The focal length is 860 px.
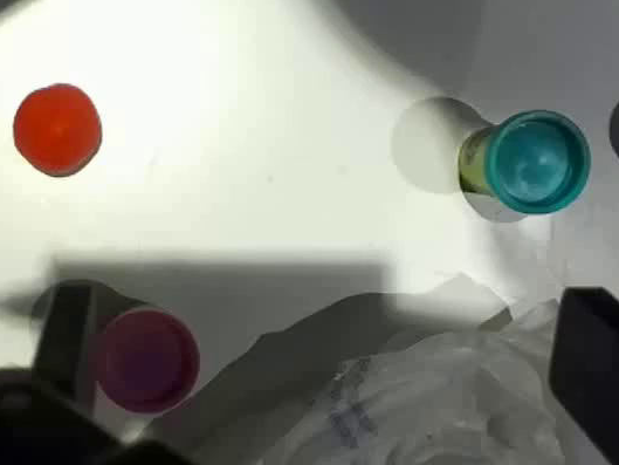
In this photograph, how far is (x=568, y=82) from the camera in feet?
1.628

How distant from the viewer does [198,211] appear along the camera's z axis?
18.30 inches

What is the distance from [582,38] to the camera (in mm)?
495

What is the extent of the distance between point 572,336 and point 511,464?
1.137 ft

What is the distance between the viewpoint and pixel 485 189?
45.5 centimetres

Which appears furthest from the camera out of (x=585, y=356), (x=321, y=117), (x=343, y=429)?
(x=321, y=117)

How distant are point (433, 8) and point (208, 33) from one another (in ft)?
0.402

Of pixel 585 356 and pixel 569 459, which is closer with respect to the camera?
pixel 585 356

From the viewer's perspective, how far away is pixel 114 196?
455 millimetres

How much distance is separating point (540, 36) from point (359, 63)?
0.326 feet

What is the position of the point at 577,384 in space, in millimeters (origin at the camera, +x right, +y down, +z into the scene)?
(46, 27, 162)

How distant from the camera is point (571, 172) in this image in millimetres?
436

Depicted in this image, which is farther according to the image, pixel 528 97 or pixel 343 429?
pixel 528 97

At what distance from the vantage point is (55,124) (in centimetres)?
40.9

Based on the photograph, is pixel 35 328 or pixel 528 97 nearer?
pixel 35 328

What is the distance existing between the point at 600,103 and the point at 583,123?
0.015m

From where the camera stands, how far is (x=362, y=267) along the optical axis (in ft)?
1.594

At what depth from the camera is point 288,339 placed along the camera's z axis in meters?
0.482

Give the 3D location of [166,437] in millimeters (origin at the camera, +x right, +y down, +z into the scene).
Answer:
(-80, 114, 476)

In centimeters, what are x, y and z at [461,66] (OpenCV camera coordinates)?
(8.1, -9.1, 48.4)

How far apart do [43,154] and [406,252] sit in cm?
20.5

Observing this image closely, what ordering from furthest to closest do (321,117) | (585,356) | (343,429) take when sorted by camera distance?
(321,117) > (343,429) > (585,356)

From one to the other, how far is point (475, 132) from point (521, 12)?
6.9 cm
